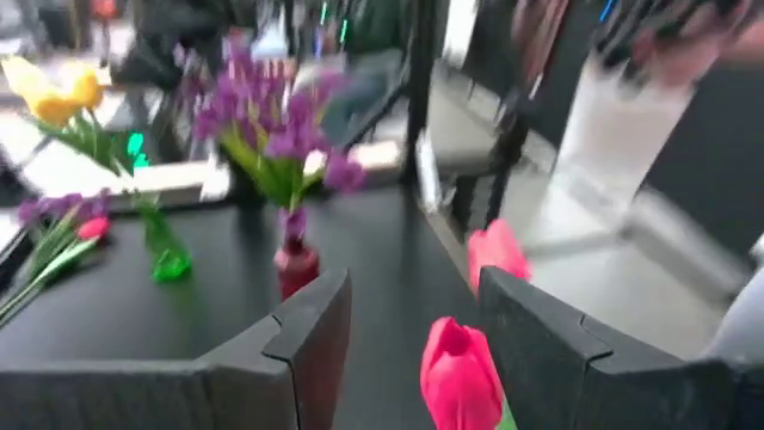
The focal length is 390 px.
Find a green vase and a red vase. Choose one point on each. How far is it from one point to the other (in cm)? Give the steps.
Green vase: pixel (171, 258), depth ≈ 59.8 cm
Red vase: pixel (295, 258), depth ≈ 50.6 cm
Gap across the image ≈ 21.6 cm
Depth gap = 59.8 − 50.6 = 9.2 cm
Straight-line distance = √(gap across the image² + depth gap²) = √(21.6² + 9.2²) = 23.5 cm
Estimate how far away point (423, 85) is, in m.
0.73
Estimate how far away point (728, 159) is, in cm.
194.5
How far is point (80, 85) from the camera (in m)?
0.39
